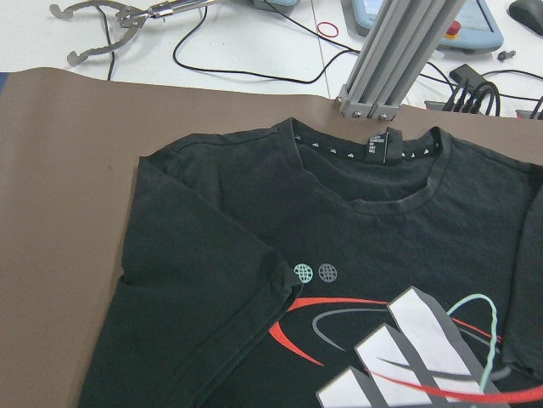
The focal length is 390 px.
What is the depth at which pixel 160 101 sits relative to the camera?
43.2cm

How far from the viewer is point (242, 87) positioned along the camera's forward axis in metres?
0.61

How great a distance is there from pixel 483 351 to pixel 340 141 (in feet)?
0.82

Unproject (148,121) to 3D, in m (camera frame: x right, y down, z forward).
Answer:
(-0.129, -0.089, 0.415)

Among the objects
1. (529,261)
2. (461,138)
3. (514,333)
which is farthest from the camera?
(461,138)

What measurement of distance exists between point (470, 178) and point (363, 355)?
0.25 m

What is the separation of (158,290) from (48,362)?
0.298 feet

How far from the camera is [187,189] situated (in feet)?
1.19

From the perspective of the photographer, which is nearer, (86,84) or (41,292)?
(41,292)

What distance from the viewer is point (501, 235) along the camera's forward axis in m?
0.42

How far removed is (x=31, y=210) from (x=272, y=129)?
0.24 metres

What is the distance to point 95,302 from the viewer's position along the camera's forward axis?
0.32m

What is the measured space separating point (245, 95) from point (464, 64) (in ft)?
1.59

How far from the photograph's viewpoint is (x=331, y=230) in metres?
0.38

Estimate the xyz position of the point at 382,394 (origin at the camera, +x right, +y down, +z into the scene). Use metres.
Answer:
(0.089, 0.152, 0.318)

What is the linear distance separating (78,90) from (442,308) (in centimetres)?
42.5

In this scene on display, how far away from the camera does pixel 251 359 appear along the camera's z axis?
31.1cm

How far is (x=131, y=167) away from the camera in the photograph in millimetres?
385

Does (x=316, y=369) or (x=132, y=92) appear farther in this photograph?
(x=132, y=92)

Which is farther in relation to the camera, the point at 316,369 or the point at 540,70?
the point at 540,70

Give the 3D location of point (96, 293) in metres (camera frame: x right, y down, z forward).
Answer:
(-0.142, 0.070, 0.318)

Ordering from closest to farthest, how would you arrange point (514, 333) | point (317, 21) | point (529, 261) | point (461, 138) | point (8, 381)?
1. point (8, 381)
2. point (514, 333)
3. point (529, 261)
4. point (461, 138)
5. point (317, 21)

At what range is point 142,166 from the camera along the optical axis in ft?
1.25
